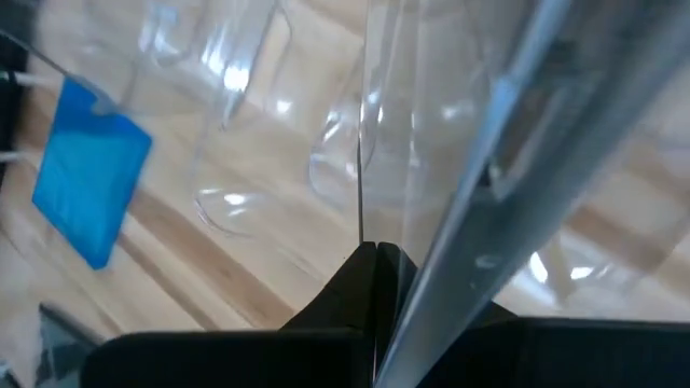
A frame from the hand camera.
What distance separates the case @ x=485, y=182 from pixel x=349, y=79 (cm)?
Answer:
approximately 12.3 centimeters
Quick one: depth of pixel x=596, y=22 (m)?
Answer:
approximately 0.194 meters
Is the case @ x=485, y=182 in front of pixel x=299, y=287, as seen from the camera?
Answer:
yep
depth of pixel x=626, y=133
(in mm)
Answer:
approximately 199 millimeters
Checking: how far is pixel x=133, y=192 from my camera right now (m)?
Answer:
approximately 0.367 meters
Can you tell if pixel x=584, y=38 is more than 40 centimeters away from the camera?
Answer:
nope
